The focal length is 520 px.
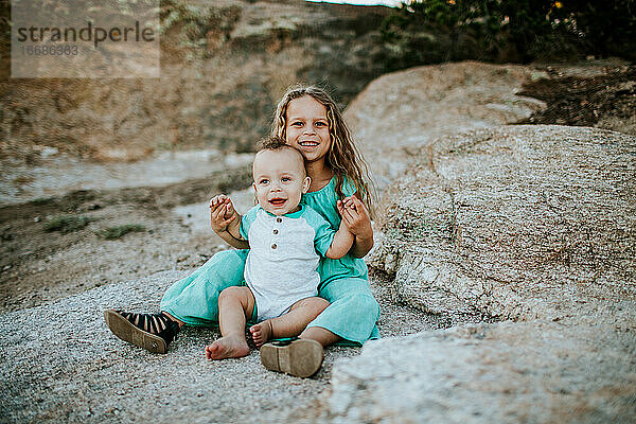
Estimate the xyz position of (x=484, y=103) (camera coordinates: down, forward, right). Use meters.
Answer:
(-0.84, 4.04, 1.30)

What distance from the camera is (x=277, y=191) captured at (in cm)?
206

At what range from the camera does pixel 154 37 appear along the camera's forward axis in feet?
17.4

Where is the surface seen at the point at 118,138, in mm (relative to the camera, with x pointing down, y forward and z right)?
(-733, 5168, -1987)

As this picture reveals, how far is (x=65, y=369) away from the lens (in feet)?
6.17

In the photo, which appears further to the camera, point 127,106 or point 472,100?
point 127,106

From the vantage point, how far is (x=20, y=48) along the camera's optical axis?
496 cm

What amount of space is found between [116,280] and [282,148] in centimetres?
152

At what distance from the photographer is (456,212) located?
97.5 inches

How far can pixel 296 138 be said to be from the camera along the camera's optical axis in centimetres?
229

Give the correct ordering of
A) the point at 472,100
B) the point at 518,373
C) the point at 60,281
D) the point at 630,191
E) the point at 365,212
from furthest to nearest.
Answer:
the point at 472,100 > the point at 60,281 > the point at 630,191 > the point at 365,212 > the point at 518,373

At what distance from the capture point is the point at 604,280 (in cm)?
209

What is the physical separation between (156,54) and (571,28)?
3907mm

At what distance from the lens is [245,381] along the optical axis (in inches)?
66.4

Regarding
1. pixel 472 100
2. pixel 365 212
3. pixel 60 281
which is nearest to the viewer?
pixel 365 212

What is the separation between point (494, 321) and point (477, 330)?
49 centimetres

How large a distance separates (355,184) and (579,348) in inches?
45.4

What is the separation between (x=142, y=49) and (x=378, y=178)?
3.05 meters

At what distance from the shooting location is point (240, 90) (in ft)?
17.6

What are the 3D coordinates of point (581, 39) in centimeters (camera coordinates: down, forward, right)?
(-145, 436, 221)

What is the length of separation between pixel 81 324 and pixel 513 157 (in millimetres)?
2247

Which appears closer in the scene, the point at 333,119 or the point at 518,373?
the point at 518,373
